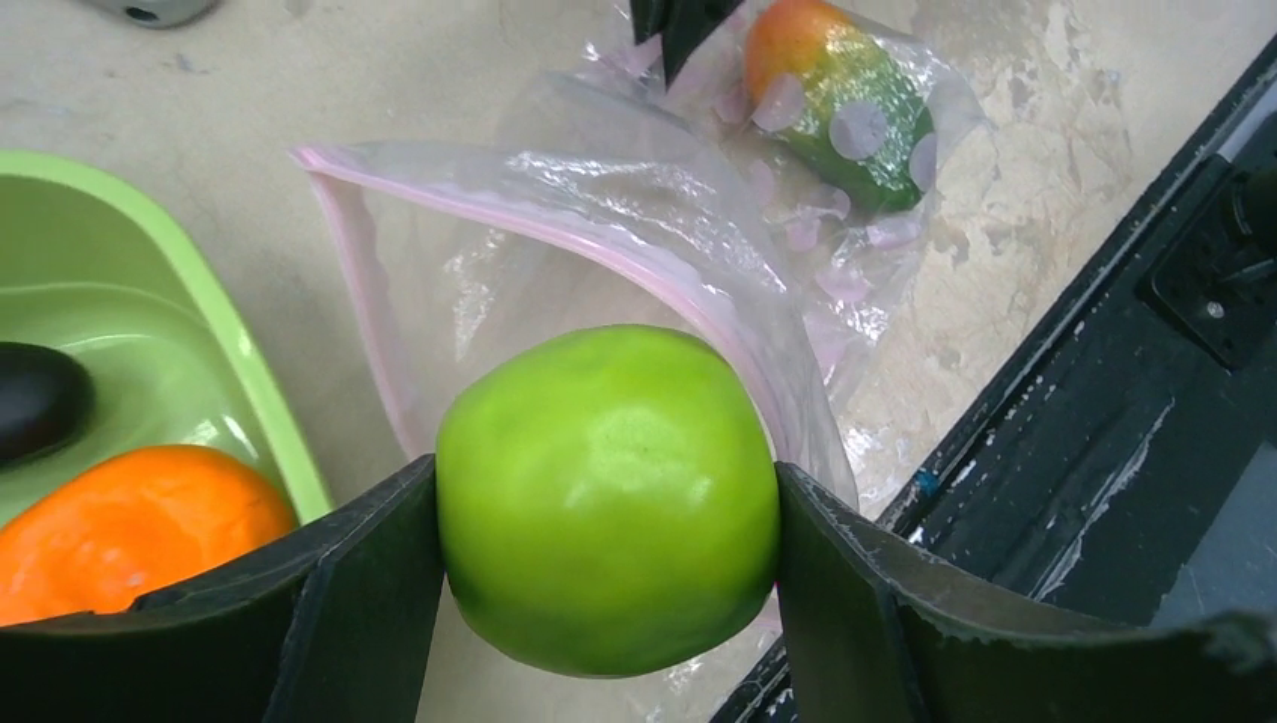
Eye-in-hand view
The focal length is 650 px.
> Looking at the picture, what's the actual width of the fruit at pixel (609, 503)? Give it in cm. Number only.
6.3
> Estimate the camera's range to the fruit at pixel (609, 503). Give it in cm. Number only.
10.8
